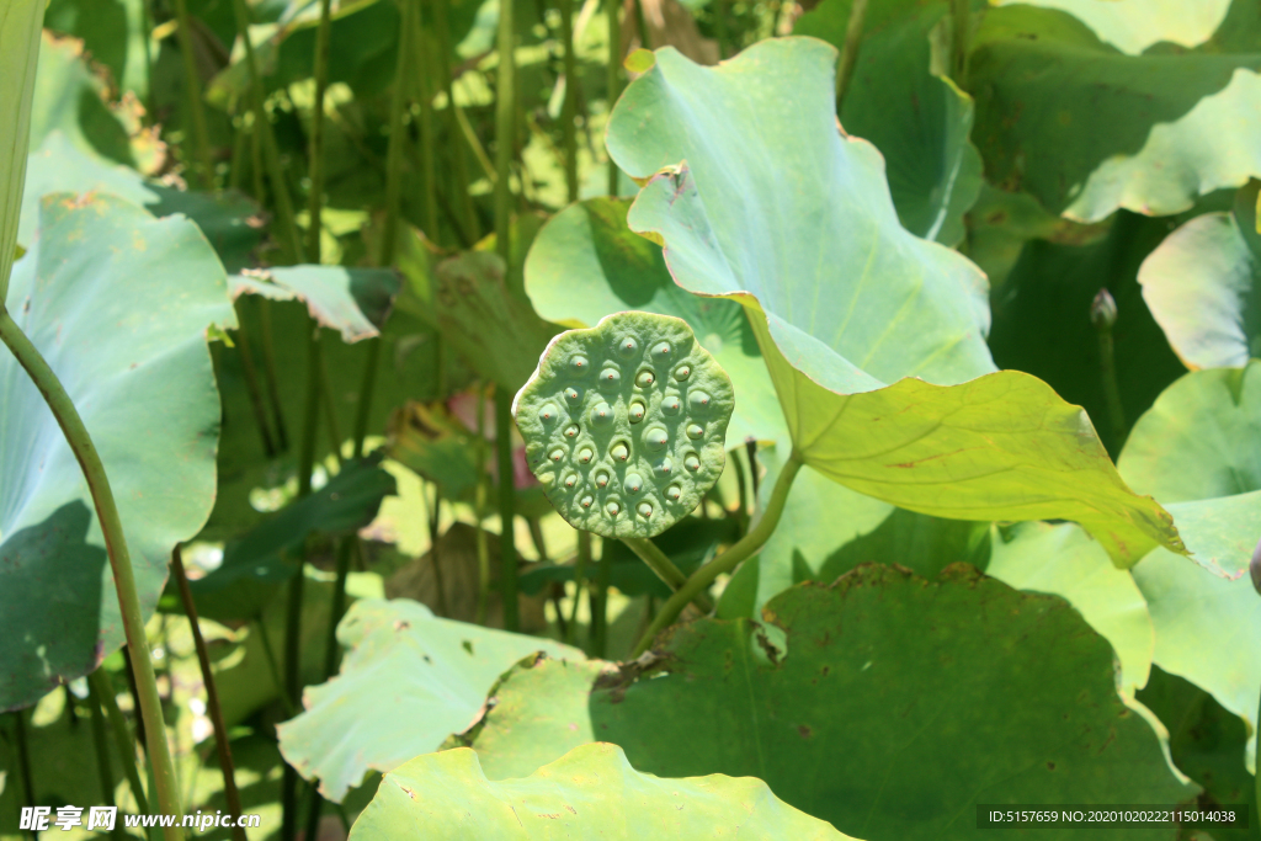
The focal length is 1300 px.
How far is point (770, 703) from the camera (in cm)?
73.4
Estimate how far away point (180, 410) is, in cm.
75.9
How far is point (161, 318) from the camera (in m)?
0.79
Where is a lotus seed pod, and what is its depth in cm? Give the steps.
Pixel: (627, 424)
Opposite edges: (601, 535), (649, 315)
Apparent size = √((649 - 601)² + (535 - 315)²) = 225 px
Real size ≈ 9.5 cm
Distance = focal length · real size / apparent size = 1300 · 9.5 / 225 = 54.9 cm
